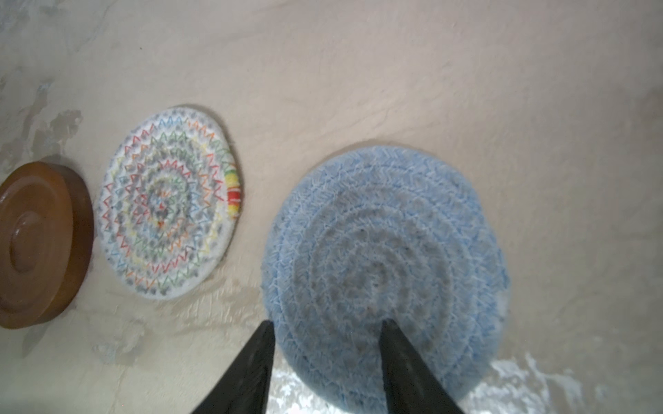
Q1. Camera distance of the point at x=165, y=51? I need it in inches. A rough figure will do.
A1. 6 inches

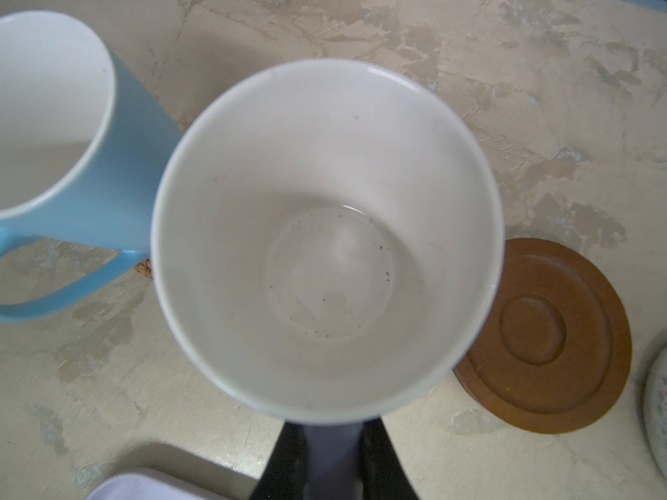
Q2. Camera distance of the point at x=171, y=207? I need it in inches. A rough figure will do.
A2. 3 inches

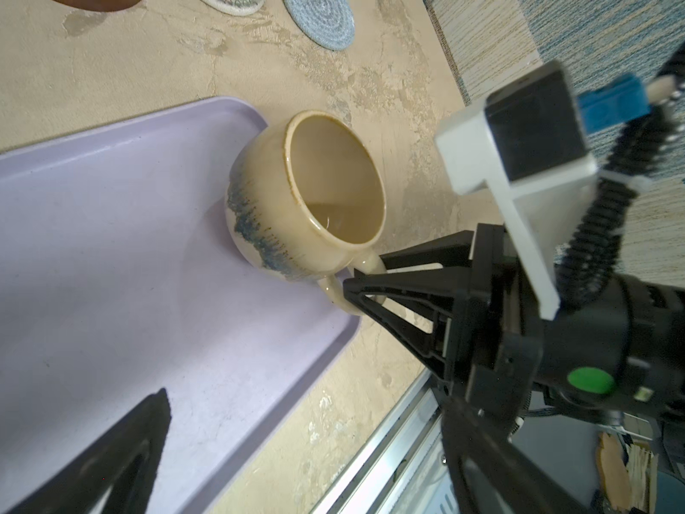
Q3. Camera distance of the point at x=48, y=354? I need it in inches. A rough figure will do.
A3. 5 inches

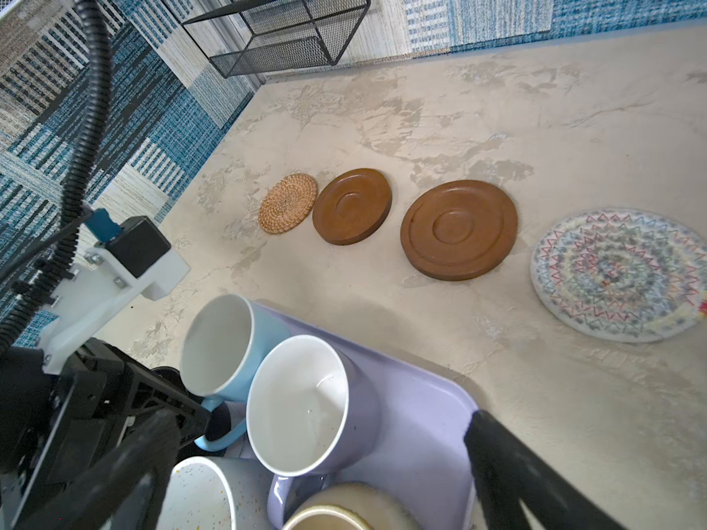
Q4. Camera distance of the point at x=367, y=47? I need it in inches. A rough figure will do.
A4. 22 inches

